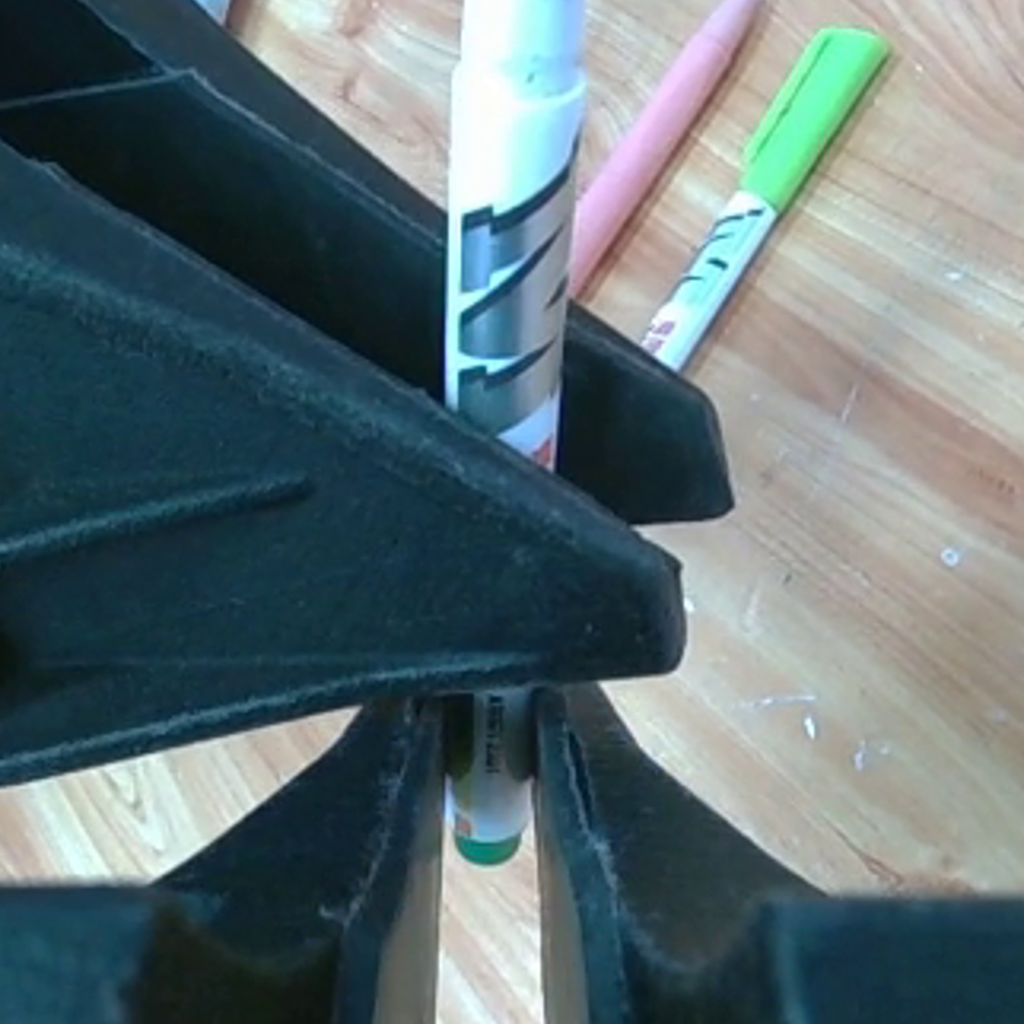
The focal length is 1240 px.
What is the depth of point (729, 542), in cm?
24.8
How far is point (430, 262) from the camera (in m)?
0.118
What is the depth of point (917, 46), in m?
0.258
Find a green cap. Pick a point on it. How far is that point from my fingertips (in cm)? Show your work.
Where the fingertips would meet: at (449, 673), depth ≈ 14.9 cm
Green cap: at (841, 65), depth ≈ 25.5 cm
Ahead = object depth - fingertip depth = 25.5 - 14.9 = 10.6 cm
Right of the fingertips ≈ 7.6 cm
Down from the fingertips ≈ -11.2 cm
Distance = √(ahead² + right² + down²) = √(10.6² + 7.6² + (-11.2)²) = 17.2 cm
